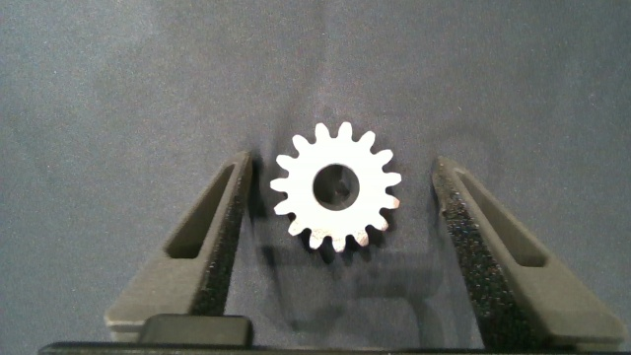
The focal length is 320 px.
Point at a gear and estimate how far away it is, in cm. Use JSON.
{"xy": [338, 220], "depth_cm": 10.6}
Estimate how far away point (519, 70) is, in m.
0.125
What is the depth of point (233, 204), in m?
0.095
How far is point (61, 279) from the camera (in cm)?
12.5
